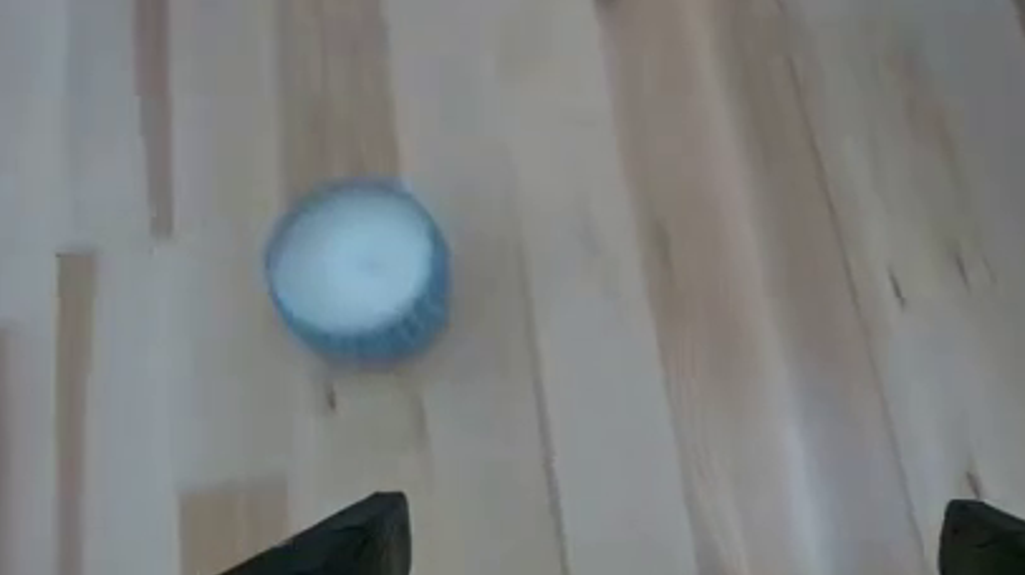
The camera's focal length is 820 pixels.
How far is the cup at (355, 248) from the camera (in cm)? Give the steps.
True size ≈ 6.4 cm
Edges: (355, 180), (355, 364)
Apparent size = 364 - 180 = 184 px
Depth = focal length · true size / apparent size = 820 · 6.4 / 184 = 28.5 cm
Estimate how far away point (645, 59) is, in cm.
33.8
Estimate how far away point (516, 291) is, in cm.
31.2
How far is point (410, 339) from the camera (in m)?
0.288
